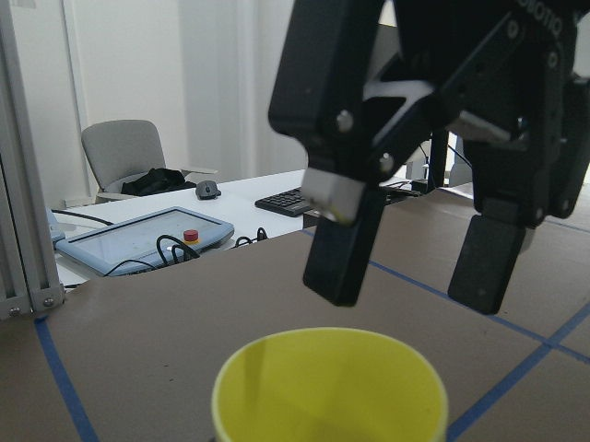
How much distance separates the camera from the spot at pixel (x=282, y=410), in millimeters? 161
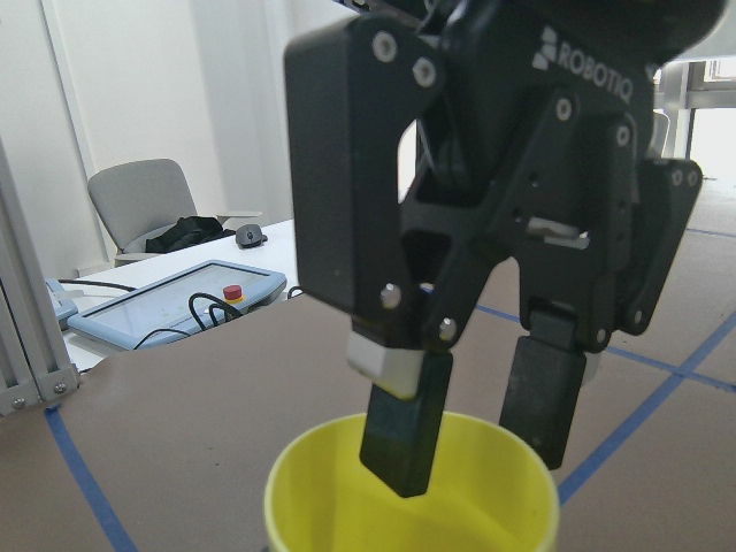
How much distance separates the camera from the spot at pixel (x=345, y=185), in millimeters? 112
